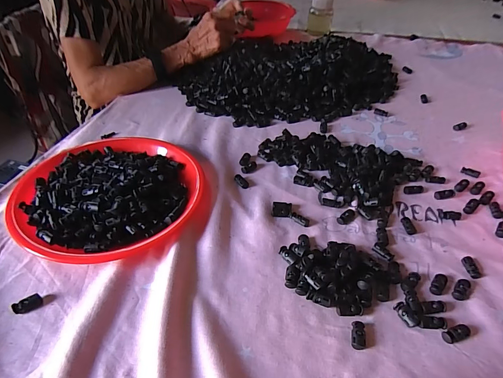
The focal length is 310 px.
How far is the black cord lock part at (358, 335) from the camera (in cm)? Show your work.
Endpoints: (358, 320), (358, 350)
Real size ~ 3.1 cm
Size in the image = 350 - 320 = 30 px
Distance from the camera = focal length * real size / size in the image = 310 * 3.1 / 30 = 32.0 cm
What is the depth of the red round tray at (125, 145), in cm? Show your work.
Endpoints: (5, 223), (205, 177)
Real size ~ 30.2 cm
Size in the image = sqrt((205 - 5)**2 + (223 - 177)**2) = 205 px
Distance from the camera = focal length * real size / size in the image = 310 * 30.2 / 205 = 45.7 cm
